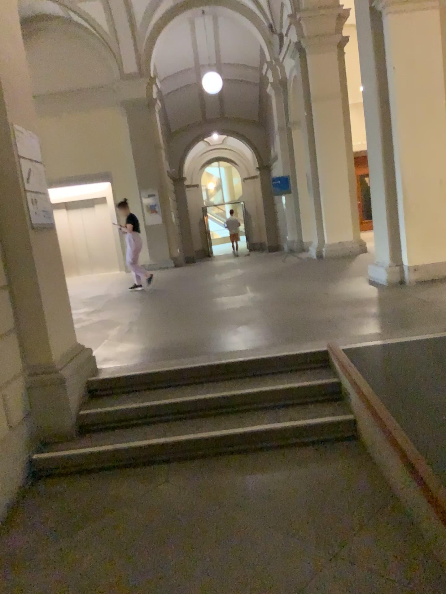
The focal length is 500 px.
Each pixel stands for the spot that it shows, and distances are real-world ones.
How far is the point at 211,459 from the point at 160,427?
1.51 feet

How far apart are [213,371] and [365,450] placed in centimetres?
124

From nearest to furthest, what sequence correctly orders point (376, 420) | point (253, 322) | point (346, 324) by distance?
point (376, 420)
point (346, 324)
point (253, 322)

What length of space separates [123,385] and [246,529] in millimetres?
1681

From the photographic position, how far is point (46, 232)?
11.7 feet

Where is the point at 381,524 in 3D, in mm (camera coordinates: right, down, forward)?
(707, 1032, 2238)

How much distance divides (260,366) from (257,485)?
115 centimetres

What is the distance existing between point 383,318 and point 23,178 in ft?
10.0

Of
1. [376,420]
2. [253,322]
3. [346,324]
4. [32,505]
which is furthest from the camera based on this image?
[253,322]

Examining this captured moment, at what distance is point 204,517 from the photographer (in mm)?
2459

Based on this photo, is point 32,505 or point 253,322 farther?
point 253,322

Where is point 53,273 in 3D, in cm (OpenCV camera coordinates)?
(-123, -16, 360)

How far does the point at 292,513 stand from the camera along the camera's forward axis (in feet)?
7.89

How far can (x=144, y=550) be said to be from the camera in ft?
7.43

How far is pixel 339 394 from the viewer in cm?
340

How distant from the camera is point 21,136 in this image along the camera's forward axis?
324cm

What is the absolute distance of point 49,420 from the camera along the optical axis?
331cm

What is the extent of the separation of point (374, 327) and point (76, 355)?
2.36 m

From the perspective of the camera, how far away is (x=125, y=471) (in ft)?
10.0

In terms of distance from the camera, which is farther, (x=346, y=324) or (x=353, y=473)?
(x=346, y=324)

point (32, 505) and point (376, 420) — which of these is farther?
point (32, 505)

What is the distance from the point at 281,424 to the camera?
3.10m

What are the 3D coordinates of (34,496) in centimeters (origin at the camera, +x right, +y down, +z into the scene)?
(-109, 117, 288)
